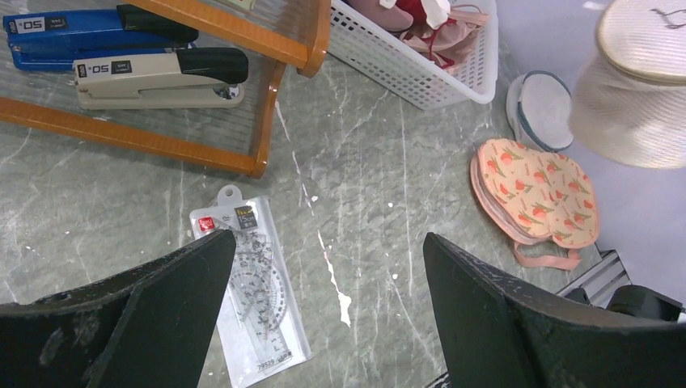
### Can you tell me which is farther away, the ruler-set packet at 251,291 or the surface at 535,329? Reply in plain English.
Of the ruler-set packet at 251,291 and the surface at 535,329, the one farther from the camera is the ruler-set packet at 251,291.

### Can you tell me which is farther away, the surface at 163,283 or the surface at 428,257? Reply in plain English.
In this photo, of the surface at 163,283 and the surface at 428,257, the more distant one is the surface at 428,257.

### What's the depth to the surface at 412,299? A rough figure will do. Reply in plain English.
The surface at 412,299 lies at roughly 0.45 m from the camera.

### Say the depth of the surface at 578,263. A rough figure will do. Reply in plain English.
The surface at 578,263 sits 0.65 m from the camera.

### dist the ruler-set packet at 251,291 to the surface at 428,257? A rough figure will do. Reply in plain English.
The surface at 428,257 lies at a distance from the ruler-set packet at 251,291 of about 0.25 m.

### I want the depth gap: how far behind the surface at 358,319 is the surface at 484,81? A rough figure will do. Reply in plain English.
The extra depth of the surface at 484,81 over the surface at 358,319 is 0.10 m.

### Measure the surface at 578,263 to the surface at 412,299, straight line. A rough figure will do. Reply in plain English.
The vector from the surface at 578,263 to the surface at 412,299 has a length of 0.41 m.

